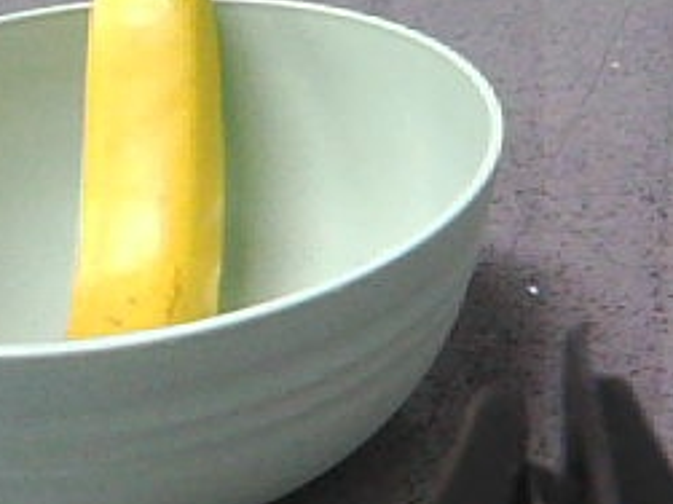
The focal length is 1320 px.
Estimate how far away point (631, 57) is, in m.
0.642
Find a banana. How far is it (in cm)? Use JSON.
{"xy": [148, 266], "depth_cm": 36.7}
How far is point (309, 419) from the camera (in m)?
0.299
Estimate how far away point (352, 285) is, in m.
0.282
